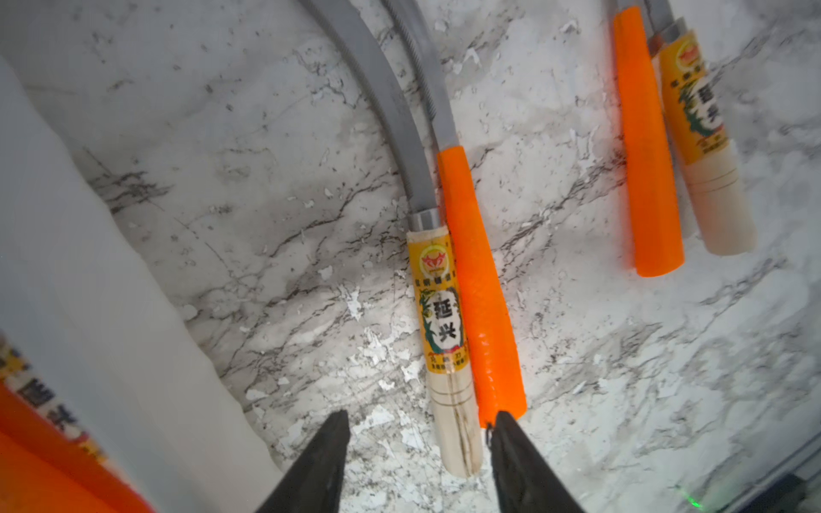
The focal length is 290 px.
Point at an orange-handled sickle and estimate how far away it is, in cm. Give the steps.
Pixel: (491, 343)
Endpoints: (461, 288), (499, 281)
Apparent size = sqrt((499 - 461)^2 + (288 - 281)^2) = 39 px
True size: about 2.0 cm
Distance = focal length * true size / apparent size = 290 * 2.0 / 39 = 14.9 cm
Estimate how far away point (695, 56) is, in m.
0.151
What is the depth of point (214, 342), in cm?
13.4
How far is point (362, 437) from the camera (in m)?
0.164
